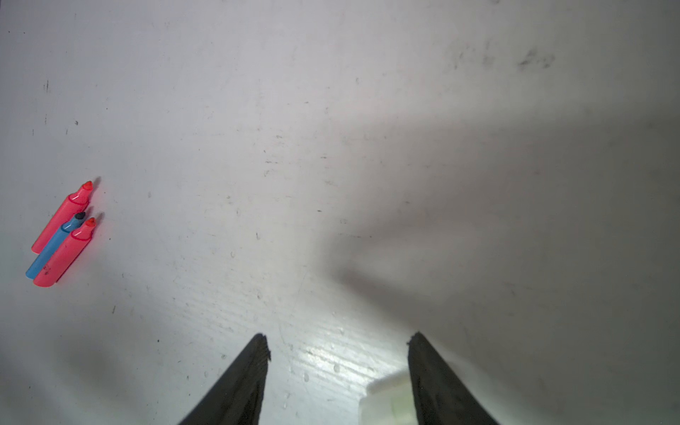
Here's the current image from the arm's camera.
1. What's the camera depth reading for the spot at (434, 302), in meters?
The z-distance from the camera to the spot at (434, 302) is 0.106m.
2. What's the camera depth reading for the spot at (595, 175), in meters?
The z-distance from the camera to the spot at (595, 175) is 0.085m.
3. What's the camera depth reading for the spot at (111, 411), in meters?
The z-distance from the camera to the spot at (111, 411) is 0.207m.
